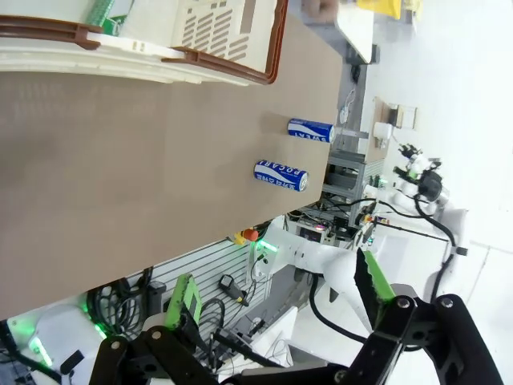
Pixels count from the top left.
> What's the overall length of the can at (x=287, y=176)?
139 millimetres
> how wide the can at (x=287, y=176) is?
50 millimetres
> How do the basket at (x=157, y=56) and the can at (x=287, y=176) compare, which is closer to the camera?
the basket
